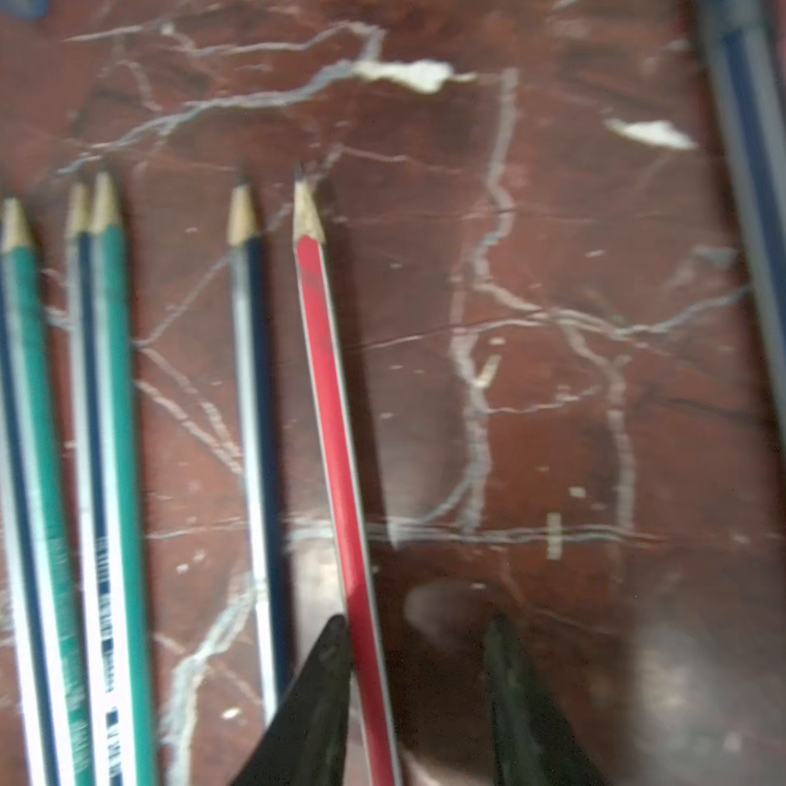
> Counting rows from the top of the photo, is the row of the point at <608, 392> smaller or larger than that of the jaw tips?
smaller
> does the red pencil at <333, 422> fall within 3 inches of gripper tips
yes
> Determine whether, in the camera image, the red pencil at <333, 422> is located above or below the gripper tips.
above
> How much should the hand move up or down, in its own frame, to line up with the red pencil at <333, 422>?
1.4 inches up
